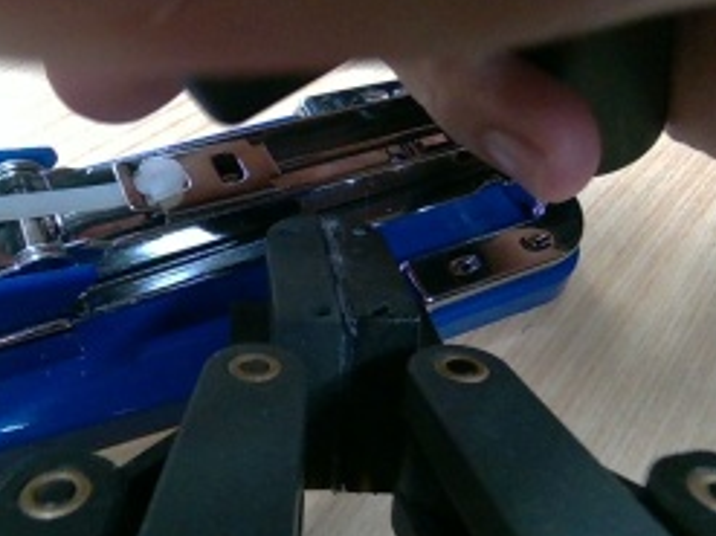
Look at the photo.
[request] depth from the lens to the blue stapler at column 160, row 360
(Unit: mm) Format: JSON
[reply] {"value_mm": 100}
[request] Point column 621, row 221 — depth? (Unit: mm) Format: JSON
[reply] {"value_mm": 166}
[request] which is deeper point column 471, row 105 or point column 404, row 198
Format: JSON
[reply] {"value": "point column 404, row 198"}
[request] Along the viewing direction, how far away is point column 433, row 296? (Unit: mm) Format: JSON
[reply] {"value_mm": 117}
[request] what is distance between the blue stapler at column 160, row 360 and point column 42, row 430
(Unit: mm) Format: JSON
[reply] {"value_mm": 21}
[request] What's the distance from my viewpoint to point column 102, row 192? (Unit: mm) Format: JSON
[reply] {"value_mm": 89}
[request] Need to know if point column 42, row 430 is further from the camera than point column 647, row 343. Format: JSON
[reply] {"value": false}
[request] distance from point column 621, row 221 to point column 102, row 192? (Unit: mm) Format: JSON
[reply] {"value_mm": 127}
